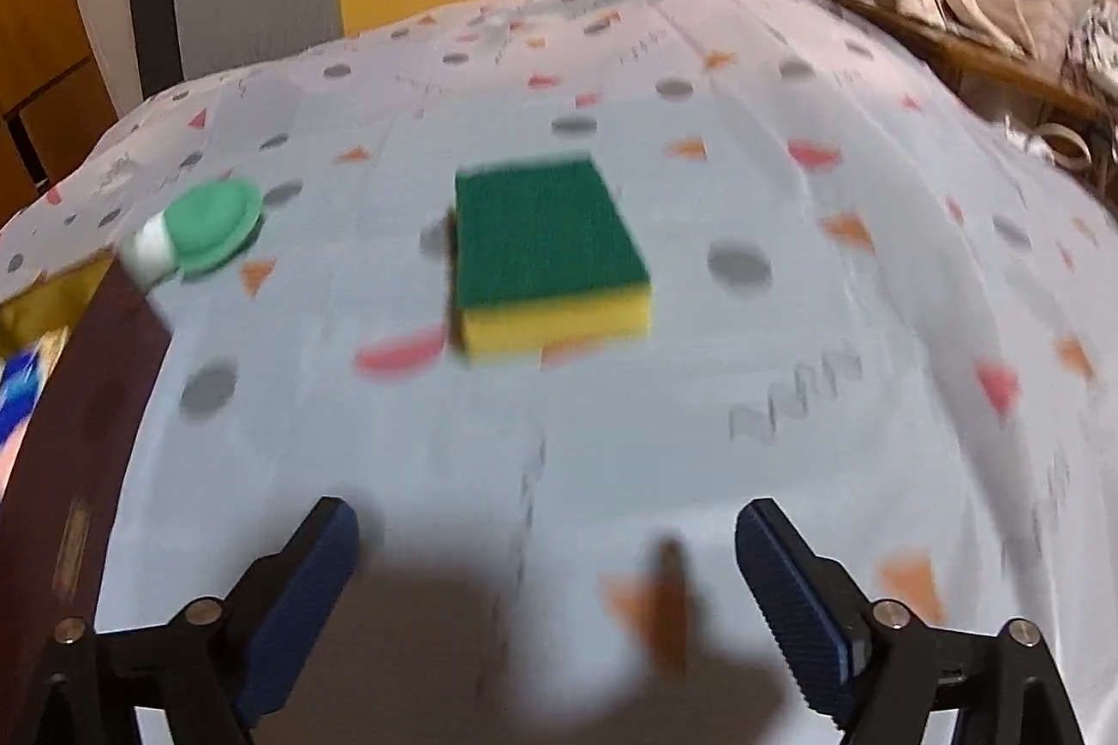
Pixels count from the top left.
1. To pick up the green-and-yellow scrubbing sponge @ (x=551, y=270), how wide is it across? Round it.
7 cm
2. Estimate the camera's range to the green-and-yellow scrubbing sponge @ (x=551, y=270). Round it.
19 cm
